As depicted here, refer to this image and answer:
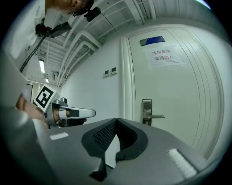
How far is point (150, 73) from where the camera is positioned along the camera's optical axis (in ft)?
1.346

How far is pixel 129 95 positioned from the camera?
474mm

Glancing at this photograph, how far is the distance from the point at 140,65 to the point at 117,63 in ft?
0.905

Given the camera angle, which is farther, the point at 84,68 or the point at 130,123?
the point at 84,68

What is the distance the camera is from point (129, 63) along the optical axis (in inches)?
20.23

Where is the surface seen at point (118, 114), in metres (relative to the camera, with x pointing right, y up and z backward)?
(0.022, -0.218, -0.509)

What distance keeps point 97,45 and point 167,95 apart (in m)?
1.316

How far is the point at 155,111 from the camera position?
352 millimetres

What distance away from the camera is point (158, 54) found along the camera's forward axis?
37.5 centimetres

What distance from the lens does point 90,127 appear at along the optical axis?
0.213 ft

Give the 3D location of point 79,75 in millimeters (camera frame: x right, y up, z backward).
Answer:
(-937, 426, -1209)

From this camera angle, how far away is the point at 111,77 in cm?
62.6

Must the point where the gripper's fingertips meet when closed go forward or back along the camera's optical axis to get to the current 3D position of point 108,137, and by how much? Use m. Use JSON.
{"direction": "back", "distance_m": 0.027}

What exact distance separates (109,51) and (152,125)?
104.2cm

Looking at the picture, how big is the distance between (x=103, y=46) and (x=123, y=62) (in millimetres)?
720

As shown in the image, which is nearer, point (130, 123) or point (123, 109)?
point (130, 123)

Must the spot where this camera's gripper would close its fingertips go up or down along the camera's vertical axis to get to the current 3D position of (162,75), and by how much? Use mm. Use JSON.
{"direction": "up", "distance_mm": 184}

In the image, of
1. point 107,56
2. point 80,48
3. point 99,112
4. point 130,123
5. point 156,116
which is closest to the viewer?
point 130,123

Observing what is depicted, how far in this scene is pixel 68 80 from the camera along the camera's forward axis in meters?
2.136

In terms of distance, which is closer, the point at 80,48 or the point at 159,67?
the point at 159,67

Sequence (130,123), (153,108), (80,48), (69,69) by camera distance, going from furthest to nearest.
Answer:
(69,69) → (80,48) → (153,108) → (130,123)

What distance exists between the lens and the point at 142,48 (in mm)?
466

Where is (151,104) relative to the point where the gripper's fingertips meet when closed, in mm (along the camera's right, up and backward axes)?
(271, -41, -268)

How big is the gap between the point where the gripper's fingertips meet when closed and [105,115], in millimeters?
548

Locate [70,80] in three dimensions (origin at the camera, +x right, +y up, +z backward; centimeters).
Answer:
(-183.5, 46.2, -177.0)

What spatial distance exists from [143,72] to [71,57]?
1.740 meters

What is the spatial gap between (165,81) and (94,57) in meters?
1.164
